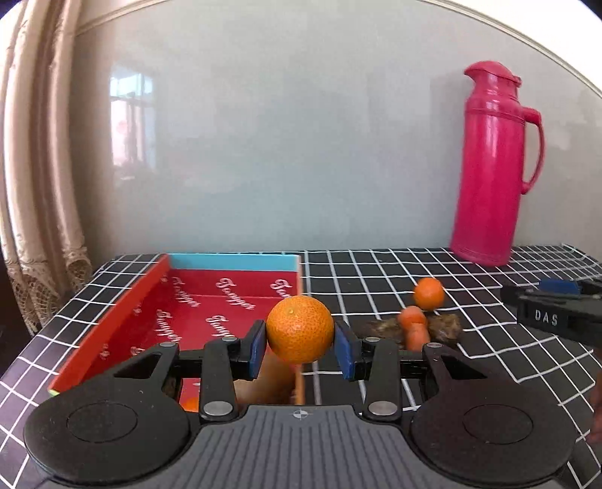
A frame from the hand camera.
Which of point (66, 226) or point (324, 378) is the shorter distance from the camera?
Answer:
Point (324, 378)
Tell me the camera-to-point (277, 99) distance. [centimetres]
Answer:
44.7 cm
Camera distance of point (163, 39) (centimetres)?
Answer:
37.7 cm
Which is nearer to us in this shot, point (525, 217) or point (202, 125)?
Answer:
Point (202, 125)
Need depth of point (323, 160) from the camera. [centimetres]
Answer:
49.2 cm
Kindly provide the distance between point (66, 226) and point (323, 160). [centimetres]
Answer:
53.6 cm
